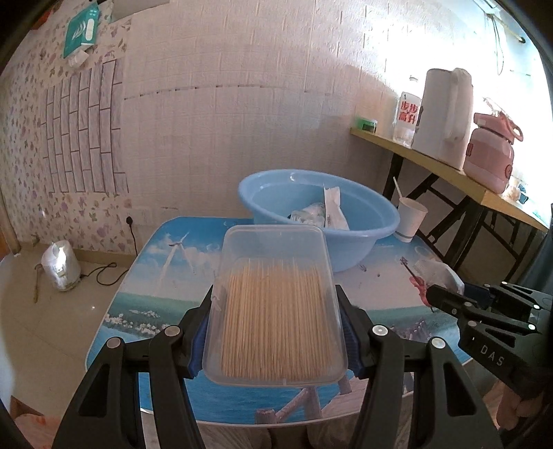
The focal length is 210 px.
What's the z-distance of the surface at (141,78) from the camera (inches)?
19.5 in.
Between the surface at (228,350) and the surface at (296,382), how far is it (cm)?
Straight line: 3.1 cm.
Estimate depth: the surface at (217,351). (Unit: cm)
Maybe 7.8 cm.
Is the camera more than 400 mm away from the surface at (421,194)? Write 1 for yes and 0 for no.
1
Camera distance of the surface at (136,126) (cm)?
The camera is 59.7 cm from the surface at (136,126).
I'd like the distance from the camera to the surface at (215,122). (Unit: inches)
It's about 25.2 in away.
